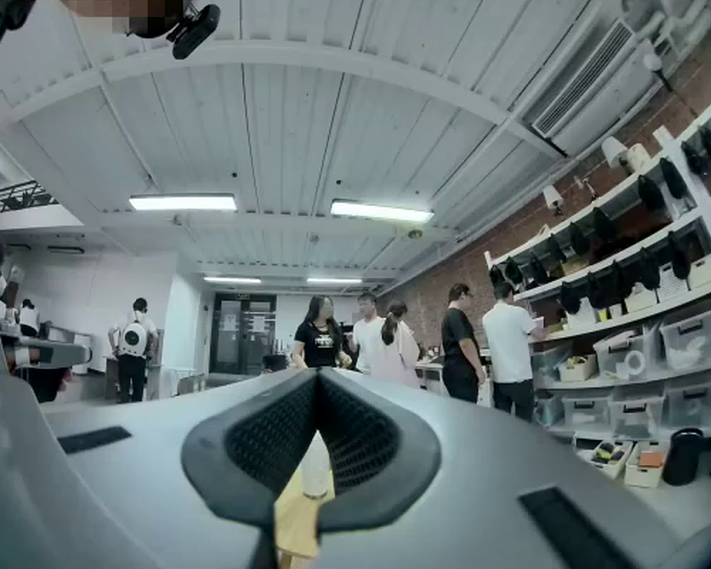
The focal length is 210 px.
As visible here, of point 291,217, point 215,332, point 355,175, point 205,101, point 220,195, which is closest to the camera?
point 205,101

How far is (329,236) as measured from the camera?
3620 millimetres

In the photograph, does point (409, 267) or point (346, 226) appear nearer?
point (346, 226)

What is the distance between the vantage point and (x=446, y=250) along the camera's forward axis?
385.8cm

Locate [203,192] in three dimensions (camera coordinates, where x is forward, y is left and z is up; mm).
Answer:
(2117, 1876, 1140)

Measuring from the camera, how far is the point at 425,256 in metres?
4.590

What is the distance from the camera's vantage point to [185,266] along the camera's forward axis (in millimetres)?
3662

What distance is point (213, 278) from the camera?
3.884m

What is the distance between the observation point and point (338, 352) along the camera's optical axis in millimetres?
2014

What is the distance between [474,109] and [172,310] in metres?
5.238

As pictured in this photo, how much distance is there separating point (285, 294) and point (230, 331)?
5.924 feet

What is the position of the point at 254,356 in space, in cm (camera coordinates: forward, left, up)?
(505.1, 252.7, -192.0)

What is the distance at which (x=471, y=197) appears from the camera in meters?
2.846

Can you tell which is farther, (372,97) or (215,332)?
(215,332)

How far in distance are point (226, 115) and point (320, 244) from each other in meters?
2.724

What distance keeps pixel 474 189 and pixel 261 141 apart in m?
2.726

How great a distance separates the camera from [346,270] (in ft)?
16.957

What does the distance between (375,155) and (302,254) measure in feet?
8.798

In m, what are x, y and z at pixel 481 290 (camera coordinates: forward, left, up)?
(3.228, -1.980, -0.116)

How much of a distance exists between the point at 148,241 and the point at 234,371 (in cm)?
367.8

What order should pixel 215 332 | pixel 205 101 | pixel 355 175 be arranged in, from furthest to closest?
pixel 215 332 > pixel 355 175 > pixel 205 101

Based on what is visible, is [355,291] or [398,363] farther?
[355,291]

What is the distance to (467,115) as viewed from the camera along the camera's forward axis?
1.591 metres
